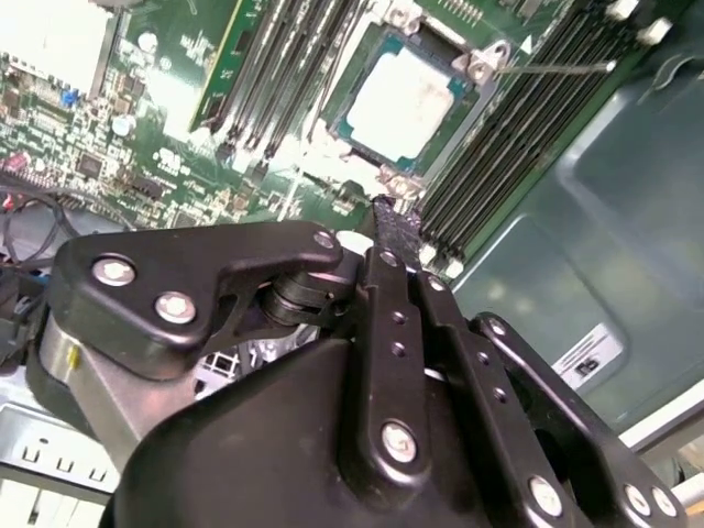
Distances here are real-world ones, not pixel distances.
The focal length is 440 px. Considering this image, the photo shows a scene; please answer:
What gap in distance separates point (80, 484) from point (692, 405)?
0.314 m

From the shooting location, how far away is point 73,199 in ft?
0.825

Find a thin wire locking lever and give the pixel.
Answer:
(556, 68)

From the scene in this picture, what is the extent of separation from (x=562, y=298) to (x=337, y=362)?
0.148m

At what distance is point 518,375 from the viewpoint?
10.8 cm

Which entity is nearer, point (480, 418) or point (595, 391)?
point (480, 418)

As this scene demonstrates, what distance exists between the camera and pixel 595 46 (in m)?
0.206

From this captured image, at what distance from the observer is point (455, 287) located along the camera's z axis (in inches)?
10.95

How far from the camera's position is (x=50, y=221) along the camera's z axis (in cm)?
26.0

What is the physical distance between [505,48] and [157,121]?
0.180 meters

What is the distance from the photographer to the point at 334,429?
0.069 metres

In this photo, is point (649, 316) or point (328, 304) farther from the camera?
point (649, 316)

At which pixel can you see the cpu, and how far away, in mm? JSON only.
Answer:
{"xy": [402, 101], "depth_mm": 215}

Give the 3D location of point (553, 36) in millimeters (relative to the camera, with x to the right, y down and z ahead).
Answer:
(97, -107, 206)

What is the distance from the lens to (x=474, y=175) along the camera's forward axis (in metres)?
0.241

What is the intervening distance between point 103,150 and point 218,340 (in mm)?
193

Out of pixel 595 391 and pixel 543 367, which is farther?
pixel 595 391

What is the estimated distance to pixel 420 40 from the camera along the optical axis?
0.204m

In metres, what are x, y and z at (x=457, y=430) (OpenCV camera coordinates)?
(0.020, 0.032, 0.082)
